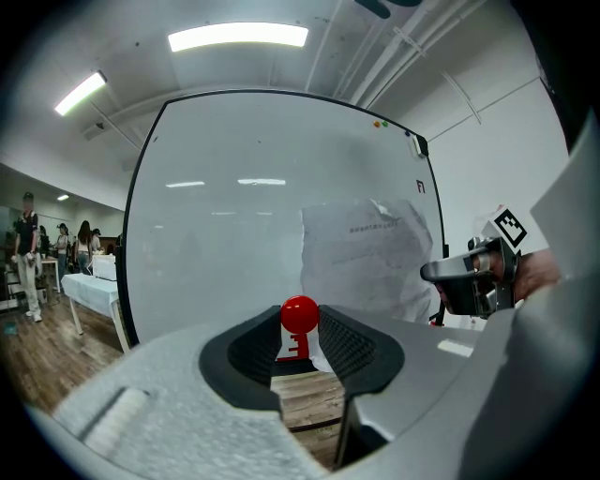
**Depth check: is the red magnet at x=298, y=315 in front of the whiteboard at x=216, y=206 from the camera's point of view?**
yes

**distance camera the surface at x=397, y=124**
48.7 cm.

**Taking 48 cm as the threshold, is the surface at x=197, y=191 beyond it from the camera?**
no

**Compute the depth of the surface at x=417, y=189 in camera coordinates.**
That's 46.6 cm.

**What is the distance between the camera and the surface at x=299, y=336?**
Its depth is about 33.9 cm.

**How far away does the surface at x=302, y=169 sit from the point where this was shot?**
Looks like 37.5 cm.

